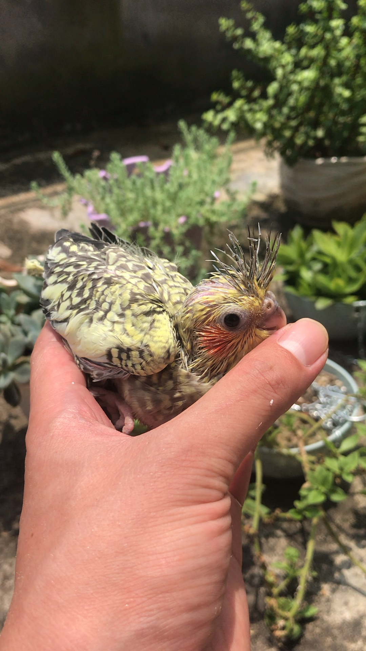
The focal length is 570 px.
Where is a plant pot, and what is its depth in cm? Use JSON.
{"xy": [290, 462], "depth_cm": 58.0}
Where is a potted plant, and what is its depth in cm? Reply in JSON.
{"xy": [165, 198], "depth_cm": 66.8}
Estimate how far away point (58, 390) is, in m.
0.392
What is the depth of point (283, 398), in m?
0.330
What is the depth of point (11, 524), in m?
0.588
